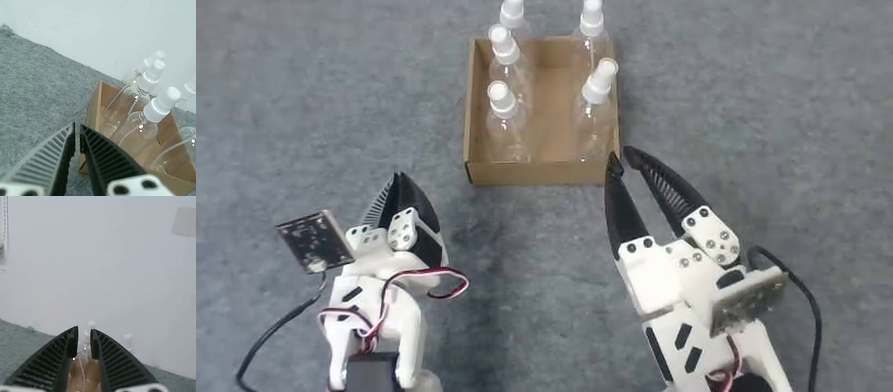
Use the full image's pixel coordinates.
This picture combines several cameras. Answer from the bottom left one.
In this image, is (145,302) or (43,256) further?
(43,256)

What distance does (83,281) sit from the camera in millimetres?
661

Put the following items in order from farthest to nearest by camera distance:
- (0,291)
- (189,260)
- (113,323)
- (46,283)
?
(0,291) → (46,283) → (113,323) → (189,260)

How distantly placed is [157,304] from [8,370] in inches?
17.88

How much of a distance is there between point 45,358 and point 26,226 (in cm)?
72.7

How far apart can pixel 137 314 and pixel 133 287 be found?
0.285ft

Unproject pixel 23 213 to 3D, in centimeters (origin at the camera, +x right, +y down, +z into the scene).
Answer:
(-28.0, -30.0, 71.4)

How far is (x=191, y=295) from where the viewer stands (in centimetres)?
53.1

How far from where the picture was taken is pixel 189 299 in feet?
1.753

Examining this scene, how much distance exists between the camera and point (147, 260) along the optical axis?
0.561 m

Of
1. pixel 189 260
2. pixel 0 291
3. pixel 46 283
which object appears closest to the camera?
pixel 189 260

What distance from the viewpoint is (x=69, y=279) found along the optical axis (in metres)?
0.683

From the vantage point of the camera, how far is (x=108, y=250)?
604 millimetres

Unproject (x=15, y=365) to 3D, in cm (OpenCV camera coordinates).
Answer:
(-22.9, 19.9, 52.9)

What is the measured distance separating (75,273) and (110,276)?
0.130 m

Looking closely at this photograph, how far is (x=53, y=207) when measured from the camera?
65.9 cm

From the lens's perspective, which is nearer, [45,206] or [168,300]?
[168,300]

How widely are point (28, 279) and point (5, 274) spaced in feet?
0.394

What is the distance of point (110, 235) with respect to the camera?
0.593 m

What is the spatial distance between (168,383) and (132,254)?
0.381 meters

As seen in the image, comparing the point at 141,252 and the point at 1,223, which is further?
the point at 1,223

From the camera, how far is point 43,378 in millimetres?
83

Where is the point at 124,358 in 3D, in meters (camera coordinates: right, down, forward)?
(0.013, 0.032, 0.095)
